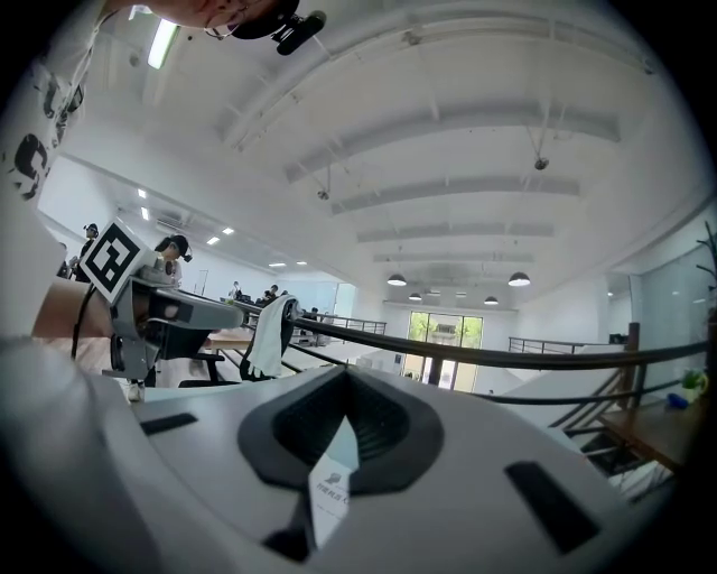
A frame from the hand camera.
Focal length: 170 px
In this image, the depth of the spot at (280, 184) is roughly 301 cm.
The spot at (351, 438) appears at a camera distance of 39 cm.
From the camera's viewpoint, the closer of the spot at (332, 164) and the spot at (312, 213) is the spot at (332, 164).
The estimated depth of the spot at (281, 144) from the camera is 226 cm.
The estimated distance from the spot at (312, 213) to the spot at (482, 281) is 628 cm.
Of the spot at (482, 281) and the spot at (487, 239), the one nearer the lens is the spot at (487, 239).
